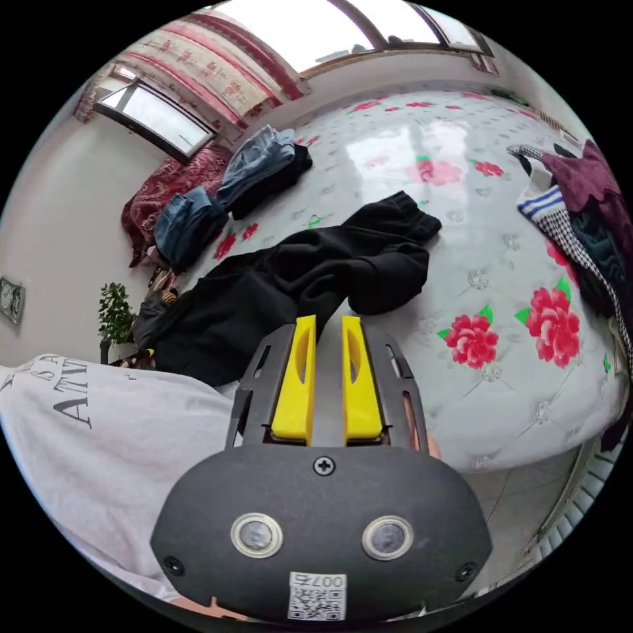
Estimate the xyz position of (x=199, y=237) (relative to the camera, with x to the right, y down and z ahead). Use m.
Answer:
(-0.599, -0.432, 0.771)

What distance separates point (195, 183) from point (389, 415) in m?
1.992

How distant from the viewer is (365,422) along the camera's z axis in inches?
2.40

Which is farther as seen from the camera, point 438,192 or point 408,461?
point 438,192

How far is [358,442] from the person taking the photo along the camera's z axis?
58mm

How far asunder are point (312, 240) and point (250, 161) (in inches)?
22.68

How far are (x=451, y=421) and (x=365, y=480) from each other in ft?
0.809

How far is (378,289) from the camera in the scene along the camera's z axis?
0.789 ft

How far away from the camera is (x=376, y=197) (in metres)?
0.375

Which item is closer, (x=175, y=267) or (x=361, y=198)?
(x=361, y=198)

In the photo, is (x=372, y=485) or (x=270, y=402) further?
(x=270, y=402)

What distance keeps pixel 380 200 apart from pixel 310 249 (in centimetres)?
19.6

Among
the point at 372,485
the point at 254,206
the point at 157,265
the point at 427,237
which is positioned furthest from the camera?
the point at 157,265

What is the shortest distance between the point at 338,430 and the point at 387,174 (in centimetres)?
60.4

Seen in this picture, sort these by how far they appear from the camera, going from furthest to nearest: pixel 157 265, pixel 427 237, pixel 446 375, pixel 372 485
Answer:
pixel 157 265, pixel 427 237, pixel 446 375, pixel 372 485

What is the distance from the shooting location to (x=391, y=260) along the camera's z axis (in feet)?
0.758

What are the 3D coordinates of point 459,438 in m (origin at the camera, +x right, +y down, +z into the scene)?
(0.196, 0.158, 0.179)

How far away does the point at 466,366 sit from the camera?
207mm

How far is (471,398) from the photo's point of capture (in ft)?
0.621

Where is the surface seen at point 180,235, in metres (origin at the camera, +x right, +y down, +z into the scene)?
(-0.654, -0.418, 0.688)

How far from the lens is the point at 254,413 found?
64 mm

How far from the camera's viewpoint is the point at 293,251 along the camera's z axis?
14.61 inches

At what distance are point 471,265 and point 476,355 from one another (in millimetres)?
149
